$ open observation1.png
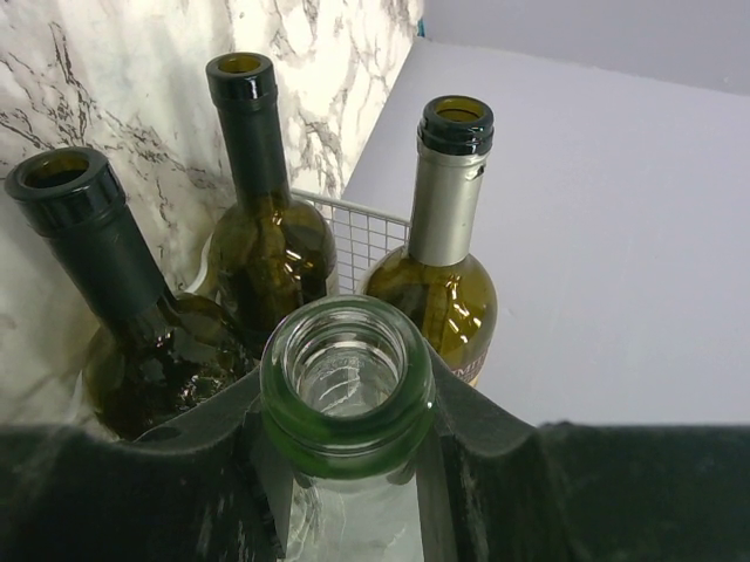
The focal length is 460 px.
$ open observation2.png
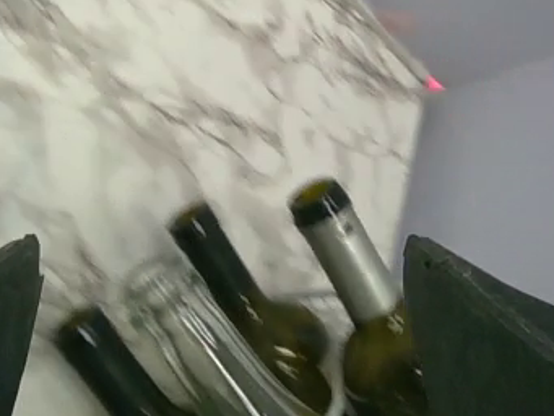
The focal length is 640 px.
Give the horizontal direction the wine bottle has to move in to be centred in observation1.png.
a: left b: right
b: right

